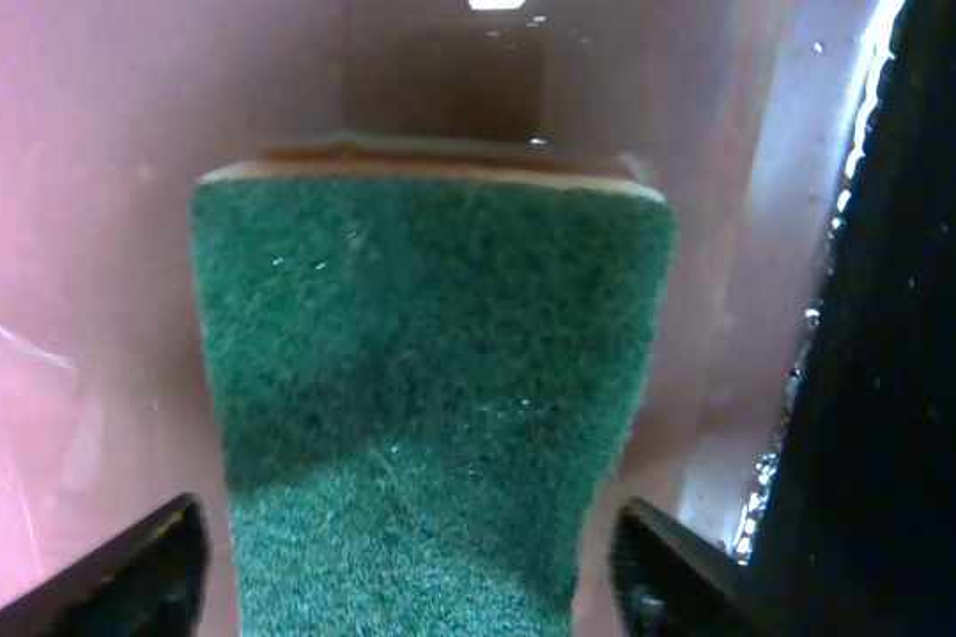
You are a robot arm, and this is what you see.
What vertical correction in the tool frame aligns the tool tip with the green sponge at column 431, row 306? Answer in cm. Answer: 4.4 up
Which way is the green sponge at column 431, row 306 from the fingertips, left or right, and how far? Answer in cm. Answer: 0.3 right
